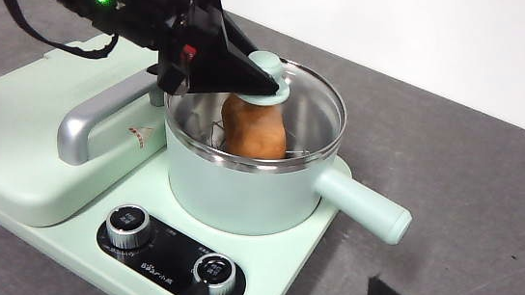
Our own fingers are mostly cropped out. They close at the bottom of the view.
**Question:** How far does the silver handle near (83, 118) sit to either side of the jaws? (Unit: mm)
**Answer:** 166 mm to the left.

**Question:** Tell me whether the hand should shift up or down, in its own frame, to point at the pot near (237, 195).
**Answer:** Down.

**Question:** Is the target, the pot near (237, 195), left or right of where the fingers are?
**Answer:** Left.

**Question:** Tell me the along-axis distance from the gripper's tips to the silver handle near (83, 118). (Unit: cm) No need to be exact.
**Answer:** 25 cm.

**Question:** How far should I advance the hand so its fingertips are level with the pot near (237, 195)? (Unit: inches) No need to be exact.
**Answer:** 9 in.

